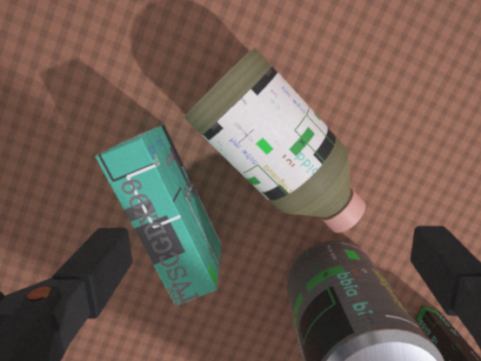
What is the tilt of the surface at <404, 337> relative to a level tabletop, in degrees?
45
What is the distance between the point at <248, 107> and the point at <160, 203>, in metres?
0.07
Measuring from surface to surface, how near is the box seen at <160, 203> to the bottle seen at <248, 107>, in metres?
0.02
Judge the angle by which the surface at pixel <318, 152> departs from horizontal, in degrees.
28
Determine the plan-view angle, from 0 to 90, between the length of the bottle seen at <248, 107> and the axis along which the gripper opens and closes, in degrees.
47
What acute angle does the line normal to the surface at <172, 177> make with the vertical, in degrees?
90
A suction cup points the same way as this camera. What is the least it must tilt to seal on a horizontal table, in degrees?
16
